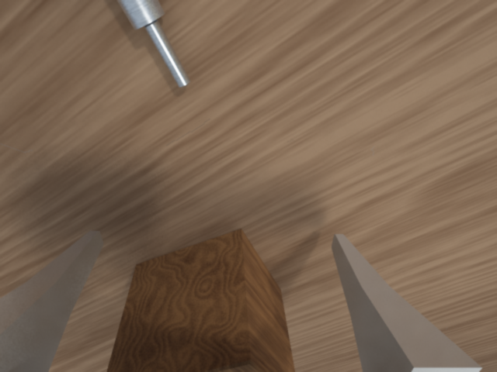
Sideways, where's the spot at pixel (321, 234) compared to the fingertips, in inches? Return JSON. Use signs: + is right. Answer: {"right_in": 1.9}
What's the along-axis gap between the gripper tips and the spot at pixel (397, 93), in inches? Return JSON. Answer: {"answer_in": 0.2}
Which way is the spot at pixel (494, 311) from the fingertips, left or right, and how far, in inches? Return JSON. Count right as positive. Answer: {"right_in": 7.2}
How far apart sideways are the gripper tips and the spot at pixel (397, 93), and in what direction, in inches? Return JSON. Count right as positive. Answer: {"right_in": 2.5}
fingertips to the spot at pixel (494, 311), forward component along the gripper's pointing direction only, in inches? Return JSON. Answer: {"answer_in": 1.2}
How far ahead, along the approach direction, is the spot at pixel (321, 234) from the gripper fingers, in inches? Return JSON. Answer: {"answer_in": 0.5}
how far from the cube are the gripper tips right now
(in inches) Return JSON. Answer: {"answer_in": 1.2}
